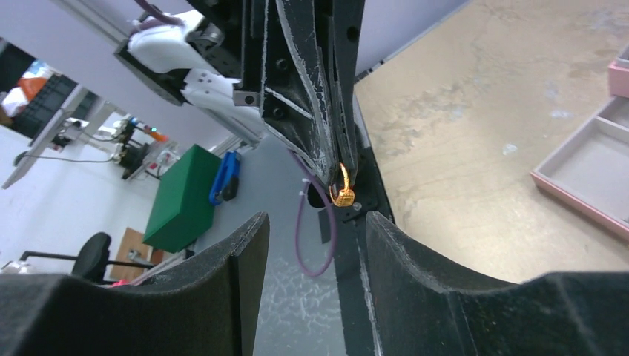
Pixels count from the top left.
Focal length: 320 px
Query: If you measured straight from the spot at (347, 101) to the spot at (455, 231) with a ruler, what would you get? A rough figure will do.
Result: 314 mm
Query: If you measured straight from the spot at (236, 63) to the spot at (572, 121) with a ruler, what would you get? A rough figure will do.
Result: 395 mm
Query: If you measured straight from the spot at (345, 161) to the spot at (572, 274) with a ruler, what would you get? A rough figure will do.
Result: 127 mm
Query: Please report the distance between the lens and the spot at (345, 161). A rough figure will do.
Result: 158 mm
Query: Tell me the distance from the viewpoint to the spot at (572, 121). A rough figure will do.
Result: 386 mm
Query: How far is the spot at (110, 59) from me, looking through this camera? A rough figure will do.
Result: 754 mm
